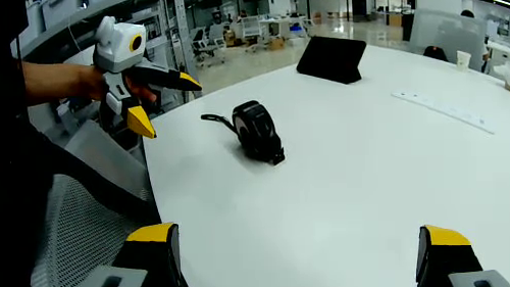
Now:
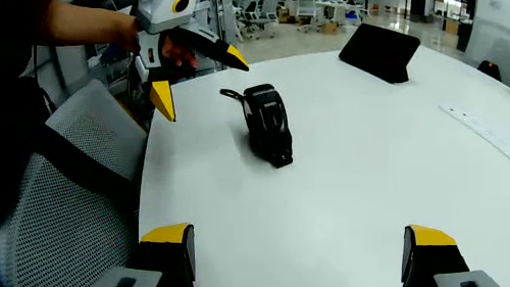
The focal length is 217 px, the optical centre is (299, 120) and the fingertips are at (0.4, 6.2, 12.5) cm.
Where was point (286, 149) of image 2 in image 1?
[278, 149]
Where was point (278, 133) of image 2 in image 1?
[269, 138]
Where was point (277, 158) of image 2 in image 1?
[273, 157]
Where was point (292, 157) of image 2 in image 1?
[284, 155]
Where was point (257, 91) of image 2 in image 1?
[246, 107]
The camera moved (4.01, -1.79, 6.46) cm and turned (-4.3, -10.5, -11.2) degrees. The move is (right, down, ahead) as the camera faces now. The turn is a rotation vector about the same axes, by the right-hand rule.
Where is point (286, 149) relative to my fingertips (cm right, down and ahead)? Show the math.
Match in image 1: (278, 149)
Lens distortion: small
Without the rotation = (278, 149) rotated by (4.3, 10.5, 11.2) degrees = (314, 132)
Parallax in x = 314 - 286 = 28 px
Pixels from centre = 314 - 299 = 15 px
Depth = (focal length × move right - pixels from centre × move ahead) / parallax = (217 × 4.01 - 15 × 6.46) / 28 = (870.17 - 96.9) / 28 = 773.27 / 28 = 27.6 cm
Right of the camera = (x - centre x) × depth / focal length = (286 - 299) × 27.6 / 217 = -1.7 cm
Down from the camera = (y - centre y) × depth / focal length = (149 - 120) × 27.6 / 217 = 3.7 cm
Offset = (right, down, depth) - fingertips = (-1.7, 3.7, 27.6) - (0.4, 6.2, 12.5) = (-2.1, -2.5, 15.1) cm
Would closing now pinch that exact spot? no
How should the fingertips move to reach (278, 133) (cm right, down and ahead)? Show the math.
Match in image 1: (269, 138)
Lens distortion: small
Without the rotation = (269, 138) rotated by (4.3, 10.5, 11.2) degrees = (307, 119)
Parallax in x = 307 - 278 = 29 px
Pixels from centre = 307 - 299 = 8 px
Depth = (focal length × move right - pixels from centre × move ahead) / parallax = (217 × 4.01 - 8 × 6.46) / 29 = (870.17 - 51.68) / 29 = 818.49 / 29 = 28.2 cm
Right of the camera = (x - centre x) × depth / focal length = (278 - 299) × 28.2 / 217 = -2.7 cm
Down from the camera = (y - centre y) × depth / focal length = (133 - 120) × 28.2 / 217 = 1.7 cm
Offset = (right, down, depth) - fingertips = (-2.7, 1.7, 28.2) - (0.4, 6.2, 12.5) = (-3.1, -4.5, 15.7) cm
Would closing now pinch that exact spot? no
